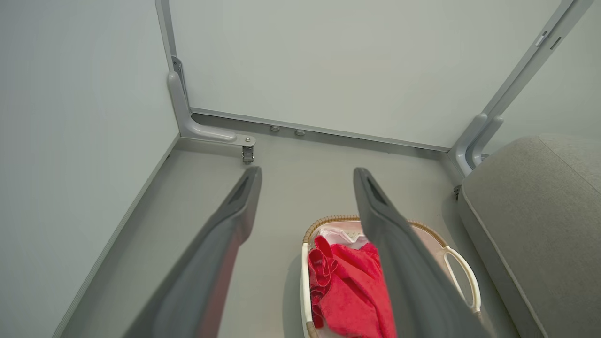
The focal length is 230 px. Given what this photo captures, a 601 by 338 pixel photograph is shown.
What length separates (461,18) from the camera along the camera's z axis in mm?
546

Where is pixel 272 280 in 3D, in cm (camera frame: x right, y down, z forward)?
(-6.3, 25.5, 48.5)

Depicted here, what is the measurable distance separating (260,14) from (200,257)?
61.6 centimetres

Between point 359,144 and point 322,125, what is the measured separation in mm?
192

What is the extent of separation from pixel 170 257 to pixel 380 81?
0.694 meters

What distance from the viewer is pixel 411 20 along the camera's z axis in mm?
553

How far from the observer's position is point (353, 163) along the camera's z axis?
0.791 meters

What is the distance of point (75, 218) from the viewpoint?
31.9cm

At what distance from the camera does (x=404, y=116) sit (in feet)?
2.434

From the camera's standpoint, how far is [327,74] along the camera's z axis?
2.122 feet

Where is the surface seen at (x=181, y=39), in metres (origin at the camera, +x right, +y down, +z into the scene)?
(-0.313, -0.316, 0.583)

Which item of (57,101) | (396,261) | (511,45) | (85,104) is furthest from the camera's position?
(511,45)

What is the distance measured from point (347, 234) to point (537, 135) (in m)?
0.490

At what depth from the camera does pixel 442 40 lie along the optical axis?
58.2cm

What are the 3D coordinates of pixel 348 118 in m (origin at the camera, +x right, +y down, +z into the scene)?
(0.152, -0.140, 0.746)

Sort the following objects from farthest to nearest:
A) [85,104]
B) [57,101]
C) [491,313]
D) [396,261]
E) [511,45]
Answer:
[511,45] → [491,313] → [85,104] → [57,101] → [396,261]

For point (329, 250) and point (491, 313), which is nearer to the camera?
point (329, 250)

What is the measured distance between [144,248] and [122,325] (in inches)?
5.68

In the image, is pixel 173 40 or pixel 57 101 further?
pixel 173 40

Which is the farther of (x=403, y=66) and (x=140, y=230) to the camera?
(x=403, y=66)

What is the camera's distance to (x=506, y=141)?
80.9 centimetres

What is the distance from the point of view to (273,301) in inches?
17.96

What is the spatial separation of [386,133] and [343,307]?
2.003ft
